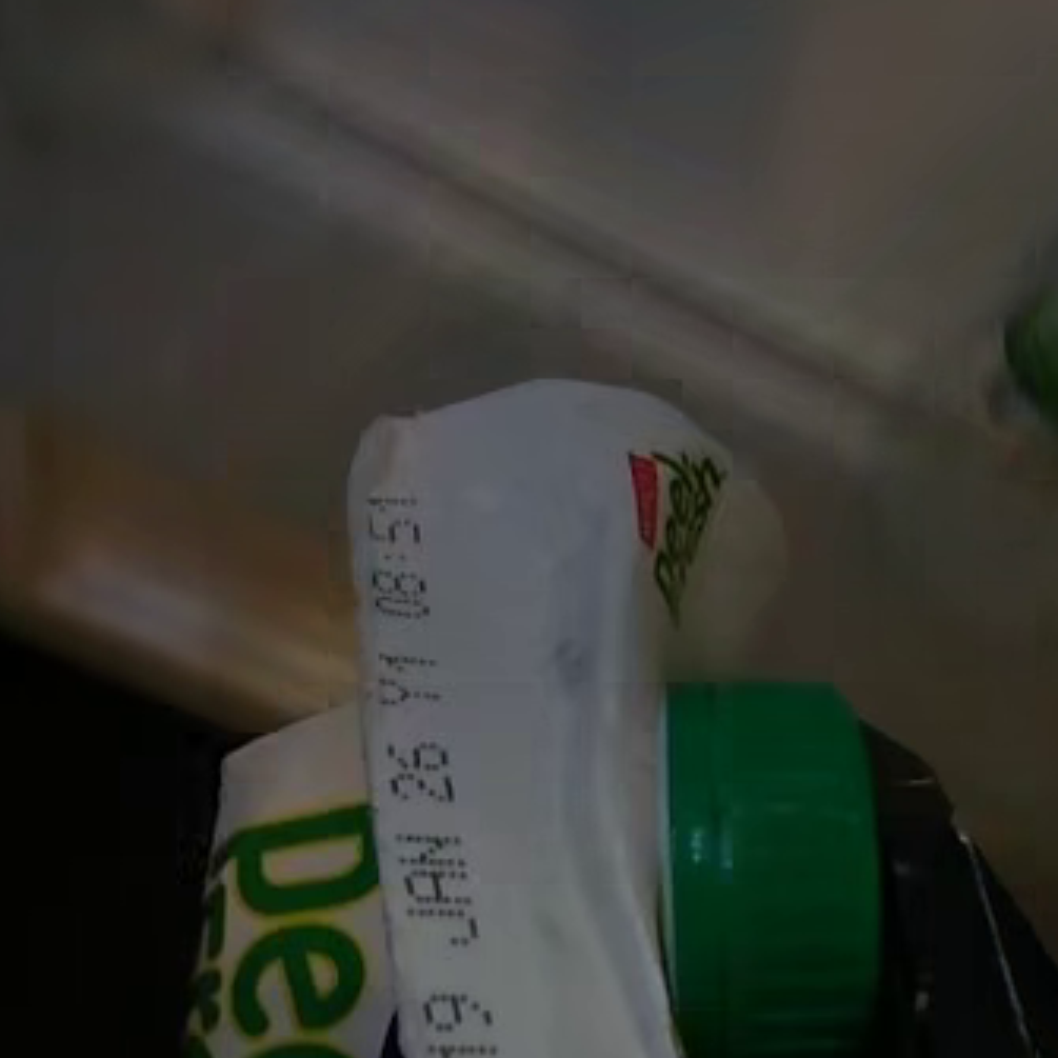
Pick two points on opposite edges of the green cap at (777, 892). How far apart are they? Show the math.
Real span ≈ 1.2 cm
Edge pixels: (667, 892), (879, 892)
Span in pixels = 879 - 667 = 212 px
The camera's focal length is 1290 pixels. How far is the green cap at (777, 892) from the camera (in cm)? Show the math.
Depth = focal length · real span / span in pixels = 1290 · 1.2 / 212 = 7.3 cm
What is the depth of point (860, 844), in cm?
7.4
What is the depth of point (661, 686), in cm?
8.2
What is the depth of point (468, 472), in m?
0.085
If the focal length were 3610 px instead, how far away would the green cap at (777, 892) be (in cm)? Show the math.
Depth = focal length · real span / span in pixels = 3610 · 1.2 / 212 = 20.4 cm
